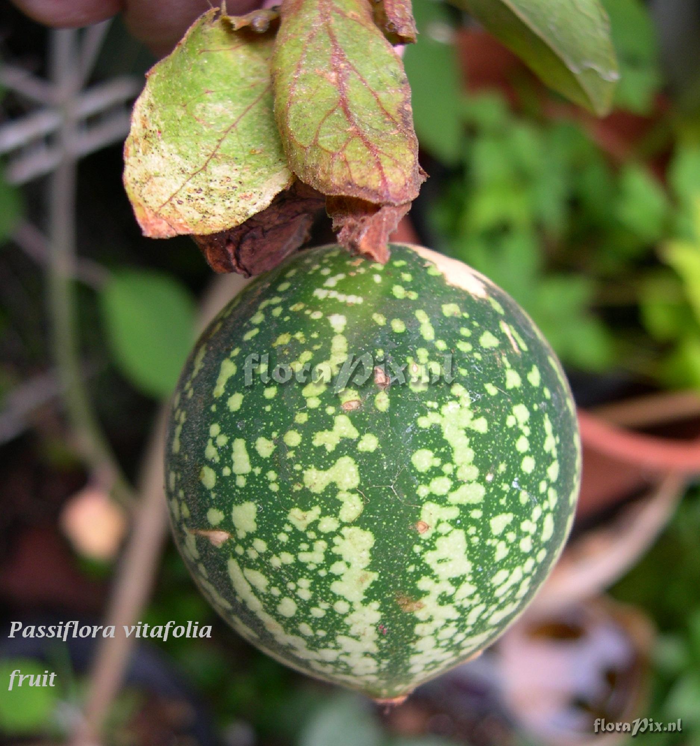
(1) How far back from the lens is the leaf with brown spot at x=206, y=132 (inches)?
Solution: Its depth is about 4.9in.
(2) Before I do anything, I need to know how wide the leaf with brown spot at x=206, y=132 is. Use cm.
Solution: I'd say 1.8cm.
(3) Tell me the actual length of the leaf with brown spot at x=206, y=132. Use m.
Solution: Looks like 0.026m.
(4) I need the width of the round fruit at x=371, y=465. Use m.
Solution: I'd put it at 0.049m.
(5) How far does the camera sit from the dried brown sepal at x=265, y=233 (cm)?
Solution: It's roughly 13.3cm from the lens.
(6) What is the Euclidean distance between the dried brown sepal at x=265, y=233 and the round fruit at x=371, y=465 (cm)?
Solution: Straight line: 3.3cm.
